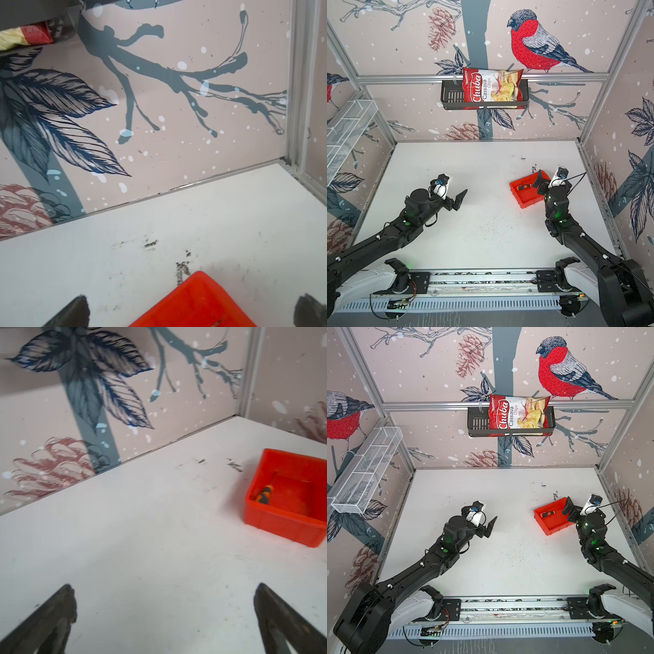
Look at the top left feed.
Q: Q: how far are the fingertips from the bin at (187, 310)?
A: about 198 millimeters
